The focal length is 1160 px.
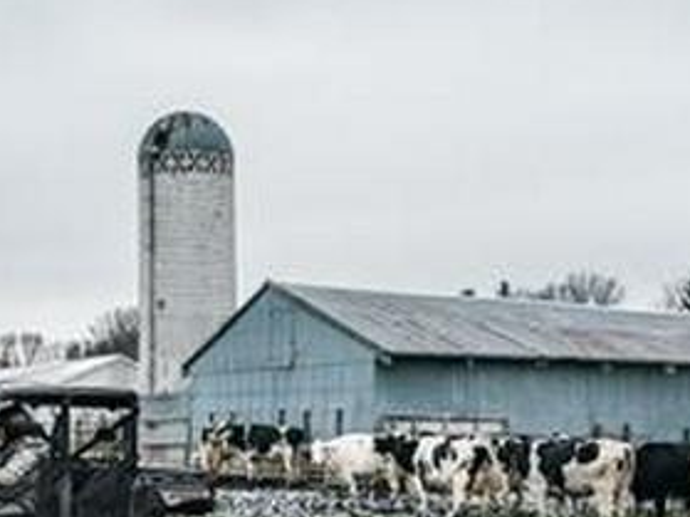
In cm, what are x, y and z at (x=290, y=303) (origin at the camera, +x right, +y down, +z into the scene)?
(-154, 125, 3275)

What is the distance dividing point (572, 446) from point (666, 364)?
65.5 feet

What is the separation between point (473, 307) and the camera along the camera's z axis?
37.7m

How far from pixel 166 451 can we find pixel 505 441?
1818 cm

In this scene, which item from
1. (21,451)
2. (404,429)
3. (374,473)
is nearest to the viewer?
(21,451)

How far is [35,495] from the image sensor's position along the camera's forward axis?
895cm

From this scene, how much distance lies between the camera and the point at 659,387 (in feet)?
122

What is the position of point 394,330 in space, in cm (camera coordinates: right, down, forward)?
(129, 195, 3187)

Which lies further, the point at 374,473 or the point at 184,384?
the point at 184,384

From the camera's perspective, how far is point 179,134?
39.1 metres

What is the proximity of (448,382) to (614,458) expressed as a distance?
13903 mm

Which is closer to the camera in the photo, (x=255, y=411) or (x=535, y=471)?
(x=535, y=471)

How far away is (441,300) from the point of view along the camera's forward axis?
37863 millimetres

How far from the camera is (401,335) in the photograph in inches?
1240

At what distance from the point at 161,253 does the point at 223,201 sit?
281 centimetres

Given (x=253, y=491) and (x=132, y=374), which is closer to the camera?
(x=253, y=491)

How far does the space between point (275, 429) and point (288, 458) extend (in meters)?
0.86

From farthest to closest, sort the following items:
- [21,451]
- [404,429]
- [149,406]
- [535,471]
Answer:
[149,406]
[404,429]
[535,471]
[21,451]

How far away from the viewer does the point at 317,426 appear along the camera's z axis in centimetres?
3132

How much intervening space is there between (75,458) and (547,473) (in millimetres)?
10099

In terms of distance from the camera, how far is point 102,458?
9748 millimetres

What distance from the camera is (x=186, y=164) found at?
38.8m

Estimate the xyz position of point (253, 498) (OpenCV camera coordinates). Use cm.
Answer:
(-177, 469, 2251)
